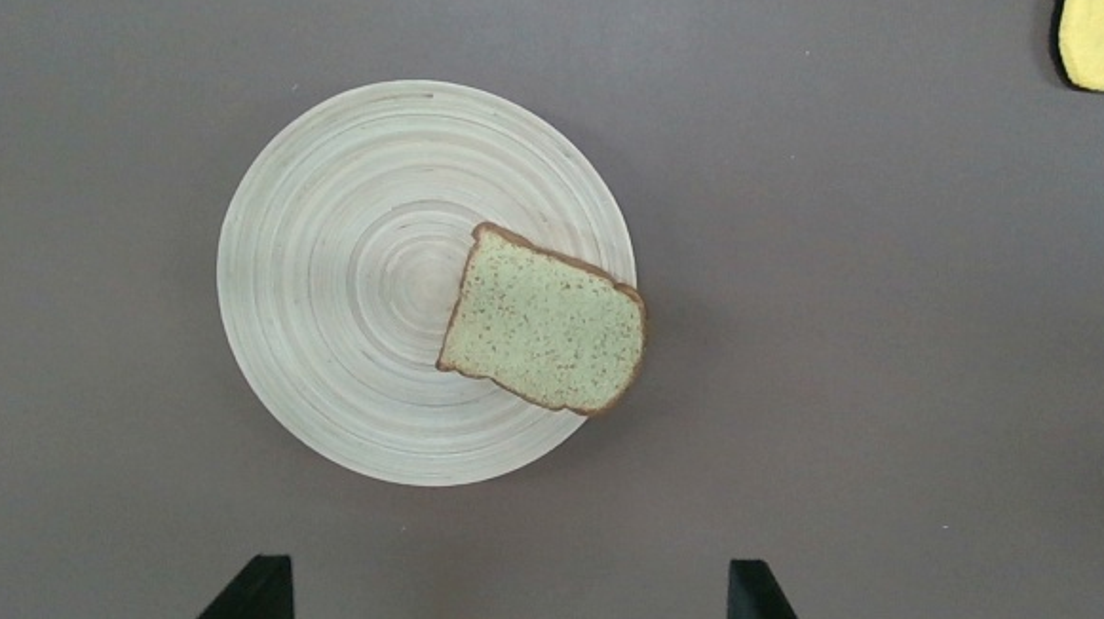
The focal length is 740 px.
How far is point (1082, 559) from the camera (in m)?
0.634
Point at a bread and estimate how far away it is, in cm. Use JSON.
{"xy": [544, 325], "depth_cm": 53.0}
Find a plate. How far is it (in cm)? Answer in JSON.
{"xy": [354, 215], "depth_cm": 53.8}
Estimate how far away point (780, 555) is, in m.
0.628
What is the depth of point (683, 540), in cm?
62.3
